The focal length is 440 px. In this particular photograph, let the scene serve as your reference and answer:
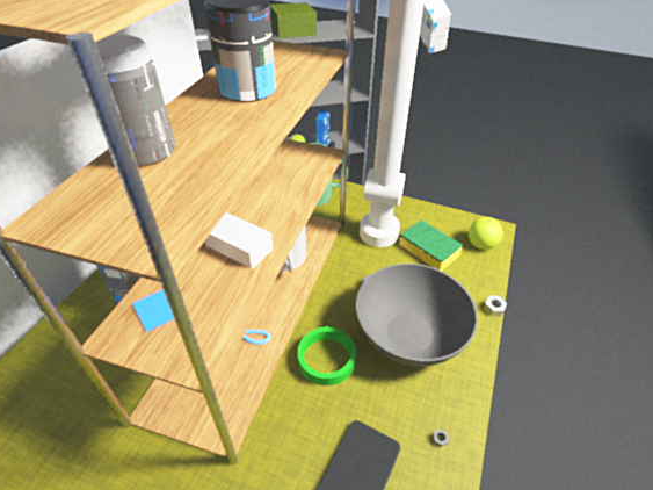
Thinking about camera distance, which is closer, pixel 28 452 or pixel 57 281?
pixel 28 452

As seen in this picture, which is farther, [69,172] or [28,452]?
[69,172]

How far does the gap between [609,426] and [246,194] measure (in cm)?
156.9

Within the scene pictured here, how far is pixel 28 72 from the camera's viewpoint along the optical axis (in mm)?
660

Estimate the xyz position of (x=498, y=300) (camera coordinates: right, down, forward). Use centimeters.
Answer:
(30.9, 9.9, 77.7)

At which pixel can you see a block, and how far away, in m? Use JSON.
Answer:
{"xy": [240, 240], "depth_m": 0.592}

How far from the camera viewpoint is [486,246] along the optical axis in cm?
86.4

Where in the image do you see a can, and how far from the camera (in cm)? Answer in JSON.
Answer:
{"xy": [241, 45], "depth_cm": 50.5}

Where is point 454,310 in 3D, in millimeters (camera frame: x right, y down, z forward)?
(218, 112, 739)

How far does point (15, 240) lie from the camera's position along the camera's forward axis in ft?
1.233

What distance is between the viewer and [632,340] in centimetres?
177.7

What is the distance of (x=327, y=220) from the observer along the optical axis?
0.947 metres

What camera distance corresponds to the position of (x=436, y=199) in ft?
8.027

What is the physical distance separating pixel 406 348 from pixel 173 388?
368 millimetres

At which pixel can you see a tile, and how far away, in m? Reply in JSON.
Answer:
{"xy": [153, 310], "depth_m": 0.542}

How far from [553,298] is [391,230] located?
55.40 inches

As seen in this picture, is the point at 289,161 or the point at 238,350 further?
the point at 289,161

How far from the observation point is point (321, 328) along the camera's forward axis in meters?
0.723

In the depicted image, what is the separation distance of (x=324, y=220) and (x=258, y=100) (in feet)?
1.372

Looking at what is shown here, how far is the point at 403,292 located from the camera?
77.9cm
